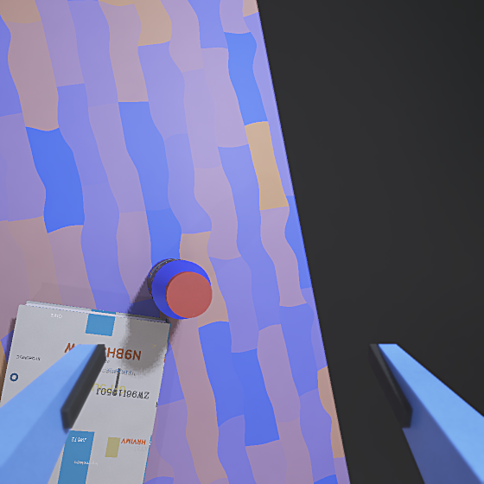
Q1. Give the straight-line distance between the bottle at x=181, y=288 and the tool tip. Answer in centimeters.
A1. About 15.6 cm

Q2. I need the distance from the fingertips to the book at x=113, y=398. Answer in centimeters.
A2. About 27.5 cm

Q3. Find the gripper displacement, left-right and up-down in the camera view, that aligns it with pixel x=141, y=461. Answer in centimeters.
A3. Left: 8.2 cm / down: 21.8 cm

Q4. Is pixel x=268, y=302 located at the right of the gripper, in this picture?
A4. Yes

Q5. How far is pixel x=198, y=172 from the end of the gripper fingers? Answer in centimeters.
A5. About 30.6 cm

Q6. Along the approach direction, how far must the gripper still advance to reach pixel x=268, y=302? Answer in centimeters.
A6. About 27.9 cm

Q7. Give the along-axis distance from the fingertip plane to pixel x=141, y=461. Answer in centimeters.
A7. About 18.2 cm

